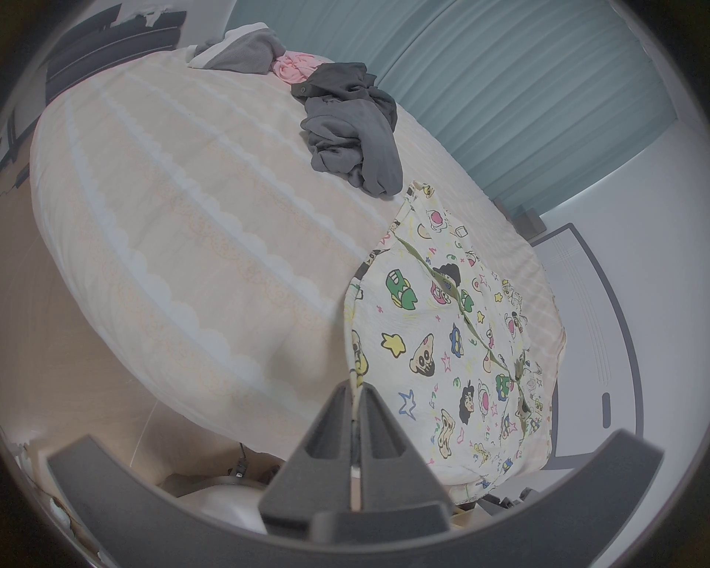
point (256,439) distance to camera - 0.114 metres
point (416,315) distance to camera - 0.191 metres
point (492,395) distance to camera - 0.247 metres
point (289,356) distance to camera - 0.132 metres
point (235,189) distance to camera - 0.155 metres
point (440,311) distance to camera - 0.227 metres
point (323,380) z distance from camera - 0.136 metres
